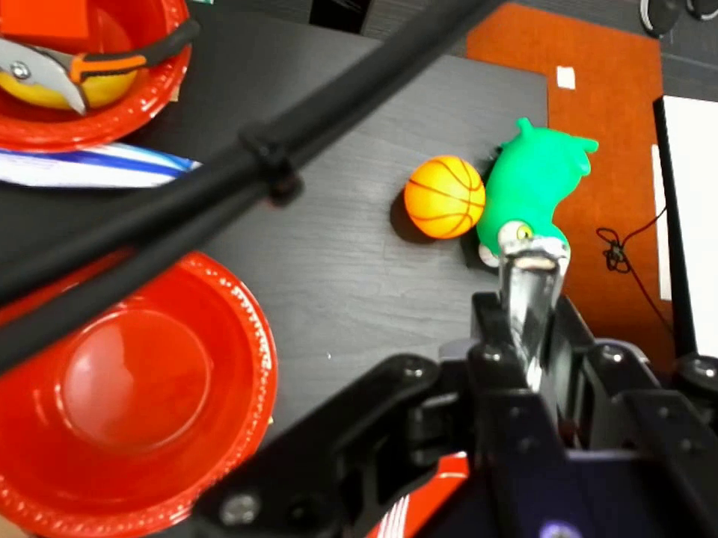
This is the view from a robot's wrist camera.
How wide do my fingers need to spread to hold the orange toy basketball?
Around 6.3 cm.

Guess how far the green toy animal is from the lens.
Around 43.9 cm.

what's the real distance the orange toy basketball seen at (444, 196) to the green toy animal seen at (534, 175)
Around 8.3 cm.

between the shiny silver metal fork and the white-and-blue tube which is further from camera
The white-and-blue tube.

